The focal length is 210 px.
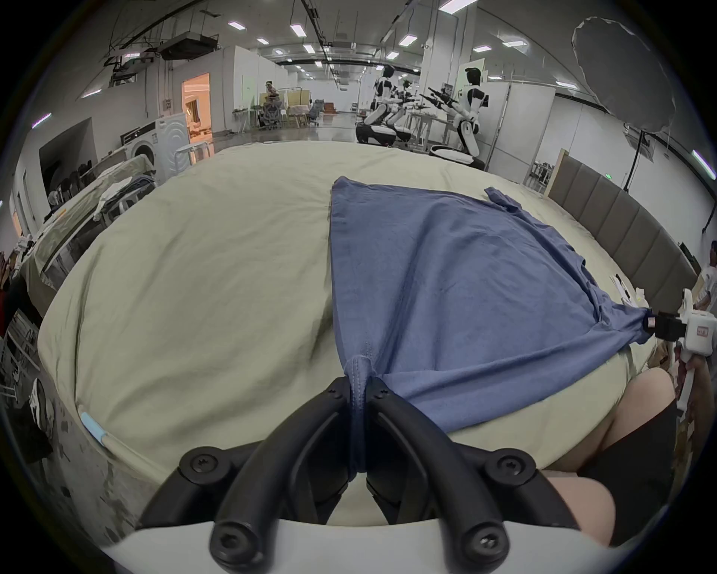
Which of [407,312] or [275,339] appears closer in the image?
[275,339]

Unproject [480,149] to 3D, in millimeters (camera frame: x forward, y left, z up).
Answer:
(2823, -2140, 2441)

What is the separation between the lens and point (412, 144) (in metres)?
3.914

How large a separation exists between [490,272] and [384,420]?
24.0cm

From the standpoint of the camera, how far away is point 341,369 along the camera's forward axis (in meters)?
0.155

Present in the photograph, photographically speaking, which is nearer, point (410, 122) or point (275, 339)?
point (275, 339)

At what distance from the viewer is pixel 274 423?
0.395 feet

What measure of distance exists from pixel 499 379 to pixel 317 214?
0.312m

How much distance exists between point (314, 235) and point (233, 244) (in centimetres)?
11.0

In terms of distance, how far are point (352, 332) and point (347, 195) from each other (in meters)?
0.281

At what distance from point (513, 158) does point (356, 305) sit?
3515mm

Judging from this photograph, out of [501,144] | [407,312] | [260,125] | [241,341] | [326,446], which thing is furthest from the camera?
[260,125]

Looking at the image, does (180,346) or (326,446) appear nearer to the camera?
(326,446)

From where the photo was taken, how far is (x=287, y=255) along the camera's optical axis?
239 millimetres

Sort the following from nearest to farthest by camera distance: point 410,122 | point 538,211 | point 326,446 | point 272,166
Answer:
point 326,446
point 272,166
point 538,211
point 410,122

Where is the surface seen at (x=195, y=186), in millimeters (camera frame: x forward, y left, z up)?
(410, 434, 270)

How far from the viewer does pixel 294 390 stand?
14.0 cm

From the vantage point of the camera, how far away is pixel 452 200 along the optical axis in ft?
1.311

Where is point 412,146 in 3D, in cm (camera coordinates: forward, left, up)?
(369.3, -110.8, 294.6)

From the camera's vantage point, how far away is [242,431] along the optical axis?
0.366ft

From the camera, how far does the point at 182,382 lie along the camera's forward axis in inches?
4.83

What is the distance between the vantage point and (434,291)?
20.4 centimetres

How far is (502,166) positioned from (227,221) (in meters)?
3.666
